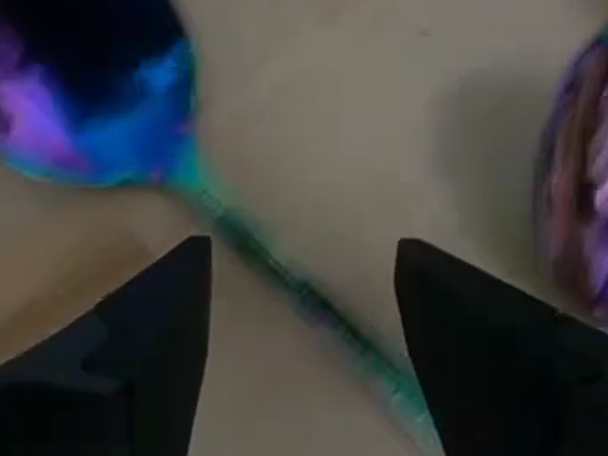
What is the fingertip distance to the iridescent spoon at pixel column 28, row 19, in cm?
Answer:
6.5
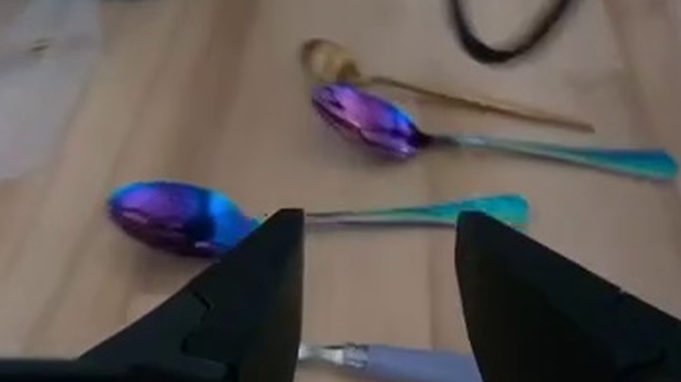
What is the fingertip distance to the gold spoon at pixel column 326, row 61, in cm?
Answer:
27.3
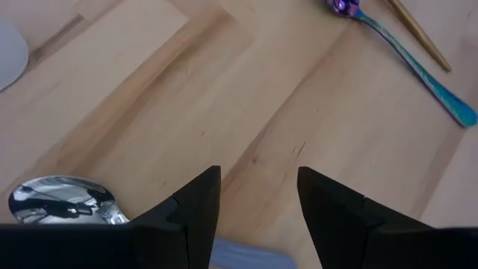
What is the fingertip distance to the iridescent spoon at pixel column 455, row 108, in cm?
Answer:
21.2
